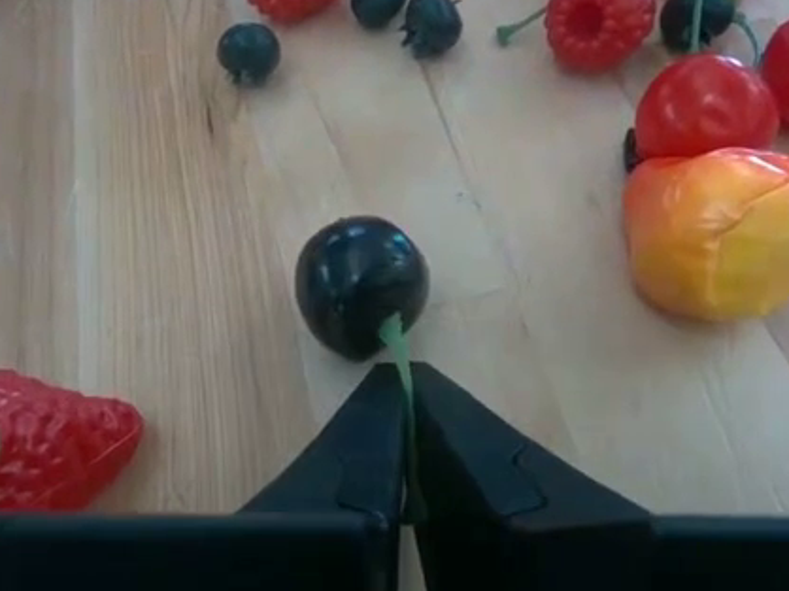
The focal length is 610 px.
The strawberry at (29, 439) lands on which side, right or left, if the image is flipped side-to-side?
right

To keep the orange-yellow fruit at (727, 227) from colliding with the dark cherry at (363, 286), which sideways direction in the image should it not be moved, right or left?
left

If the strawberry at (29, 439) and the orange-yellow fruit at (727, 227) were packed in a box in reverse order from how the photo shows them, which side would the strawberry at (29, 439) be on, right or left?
right

